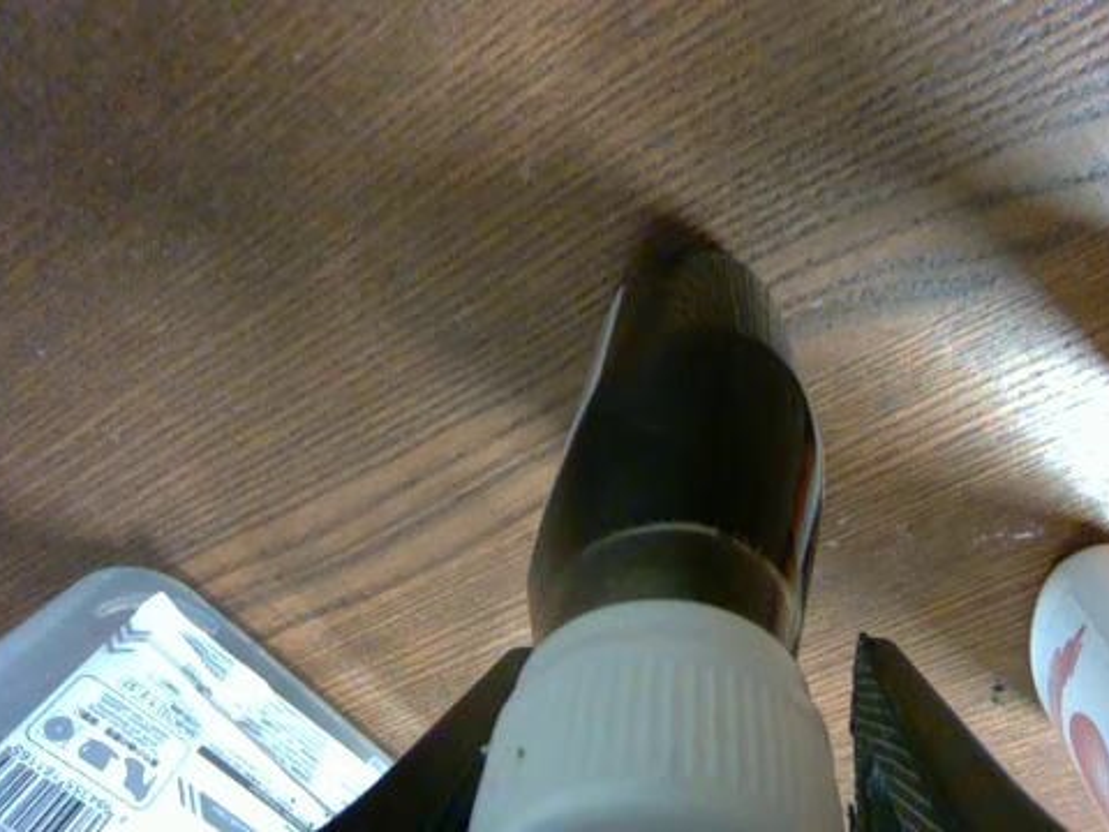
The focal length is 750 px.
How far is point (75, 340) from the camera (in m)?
0.159
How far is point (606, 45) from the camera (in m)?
0.130
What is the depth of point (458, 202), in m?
0.143
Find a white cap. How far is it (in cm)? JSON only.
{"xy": [661, 736], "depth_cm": 5.8}
